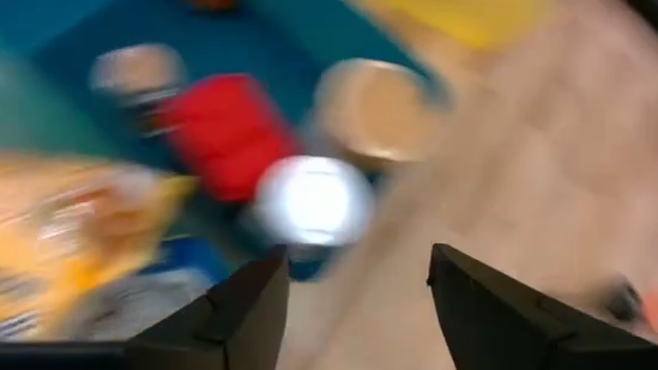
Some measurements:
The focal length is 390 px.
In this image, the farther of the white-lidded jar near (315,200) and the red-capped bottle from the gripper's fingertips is the red-capped bottle.
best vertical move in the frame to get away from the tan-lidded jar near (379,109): down
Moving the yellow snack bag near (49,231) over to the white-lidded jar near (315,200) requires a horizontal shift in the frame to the right.
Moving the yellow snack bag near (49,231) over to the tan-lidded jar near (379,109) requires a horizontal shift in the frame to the right.
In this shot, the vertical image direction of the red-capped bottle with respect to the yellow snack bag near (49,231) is up.
